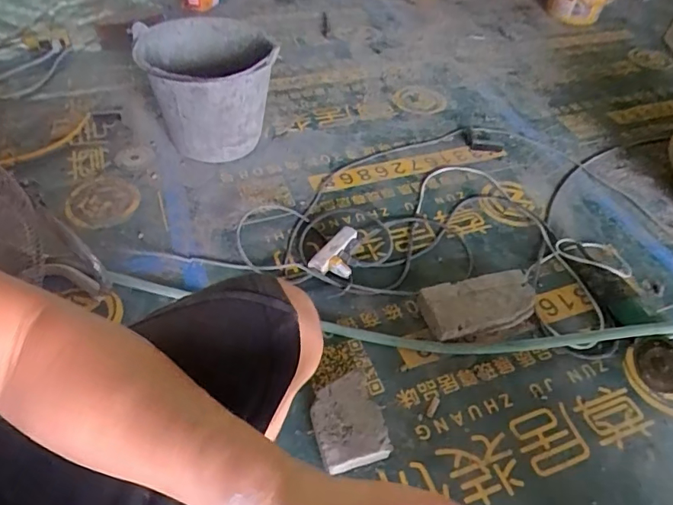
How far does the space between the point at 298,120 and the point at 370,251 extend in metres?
0.395

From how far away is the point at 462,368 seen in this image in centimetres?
86.5

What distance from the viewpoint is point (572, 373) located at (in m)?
0.874

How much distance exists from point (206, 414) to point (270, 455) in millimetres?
50

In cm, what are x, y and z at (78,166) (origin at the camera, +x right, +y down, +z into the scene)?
(-58.5, -19.5, 109.5)

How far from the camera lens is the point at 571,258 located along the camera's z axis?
102.7 centimetres

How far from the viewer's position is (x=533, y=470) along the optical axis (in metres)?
0.761

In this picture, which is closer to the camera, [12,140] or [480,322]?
[480,322]

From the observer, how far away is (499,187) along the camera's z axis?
1.193m

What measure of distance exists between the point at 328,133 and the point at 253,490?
3.587 ft

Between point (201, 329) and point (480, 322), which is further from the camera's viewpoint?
point (480, 322)

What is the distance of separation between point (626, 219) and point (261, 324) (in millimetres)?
1126

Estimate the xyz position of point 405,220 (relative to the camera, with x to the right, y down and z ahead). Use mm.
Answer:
(154, -73, 1089)

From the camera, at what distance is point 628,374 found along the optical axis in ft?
2.866

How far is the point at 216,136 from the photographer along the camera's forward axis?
105.2cm

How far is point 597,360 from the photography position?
0.900 metres

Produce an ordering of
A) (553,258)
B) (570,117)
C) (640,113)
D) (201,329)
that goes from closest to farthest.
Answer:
(201,329) → (553,258) → (570,117) → (640,113)

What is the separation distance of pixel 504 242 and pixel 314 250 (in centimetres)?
43.8

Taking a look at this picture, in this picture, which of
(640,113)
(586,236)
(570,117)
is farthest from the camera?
(640,113)

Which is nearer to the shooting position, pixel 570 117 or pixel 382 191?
pixel 382 191

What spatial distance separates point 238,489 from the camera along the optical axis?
0.833 ft

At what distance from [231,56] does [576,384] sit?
0.982 m

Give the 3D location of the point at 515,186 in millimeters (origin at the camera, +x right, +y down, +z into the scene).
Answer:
(442, -163, 1197)
